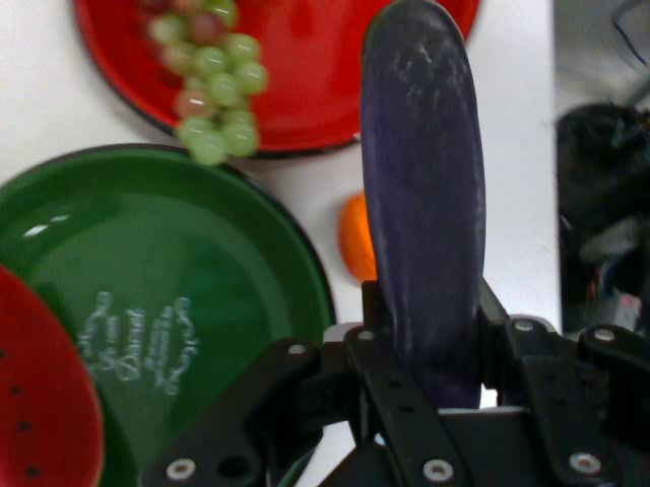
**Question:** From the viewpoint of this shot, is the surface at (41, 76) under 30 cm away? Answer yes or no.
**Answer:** No

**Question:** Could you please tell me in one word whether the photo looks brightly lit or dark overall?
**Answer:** Bright

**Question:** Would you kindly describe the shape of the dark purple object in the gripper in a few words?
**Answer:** Long with a rounded end

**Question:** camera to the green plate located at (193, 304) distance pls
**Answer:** Approximately 34.9 cm

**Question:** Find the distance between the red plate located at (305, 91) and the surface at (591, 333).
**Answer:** Approximately 26.3 cm

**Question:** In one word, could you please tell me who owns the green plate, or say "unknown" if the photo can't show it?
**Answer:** Unknown

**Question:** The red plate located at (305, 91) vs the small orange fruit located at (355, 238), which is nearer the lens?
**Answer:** The small orange fruit

